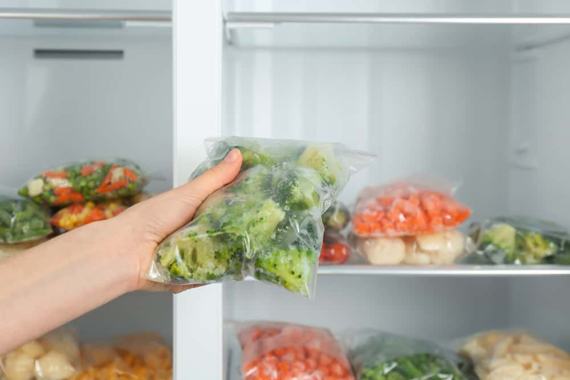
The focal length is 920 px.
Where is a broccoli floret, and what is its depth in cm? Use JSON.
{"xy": [202, 256], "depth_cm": 74.6}
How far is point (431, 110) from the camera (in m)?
1.269
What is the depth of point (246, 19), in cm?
93.4
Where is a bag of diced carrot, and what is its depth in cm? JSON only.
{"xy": [406, 209], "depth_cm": 101.6}
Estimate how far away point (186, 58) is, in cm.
91.1
